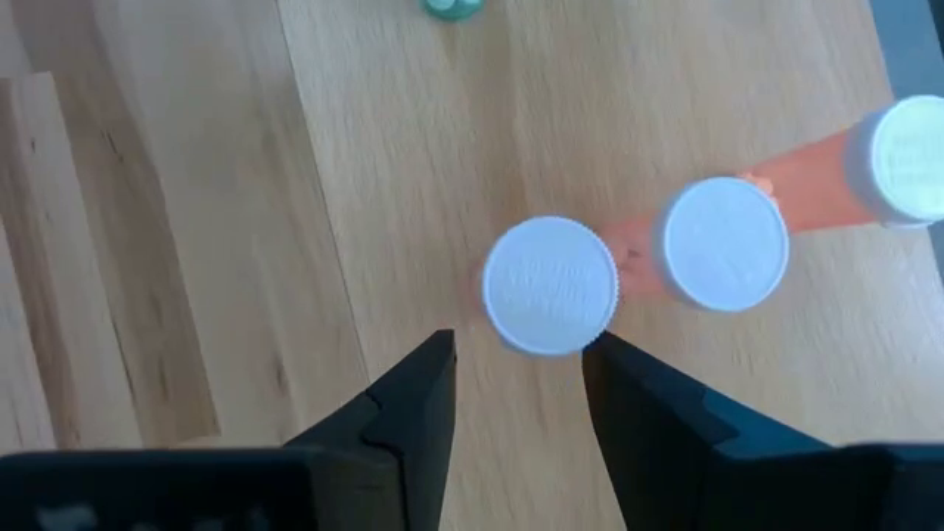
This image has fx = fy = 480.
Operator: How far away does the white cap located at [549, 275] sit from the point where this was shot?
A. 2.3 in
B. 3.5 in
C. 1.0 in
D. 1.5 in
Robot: B. 3.5 in
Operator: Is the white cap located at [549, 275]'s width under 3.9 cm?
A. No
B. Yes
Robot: B. Yes
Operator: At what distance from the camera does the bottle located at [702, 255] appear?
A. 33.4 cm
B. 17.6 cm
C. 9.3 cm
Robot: C. 9.3 cm
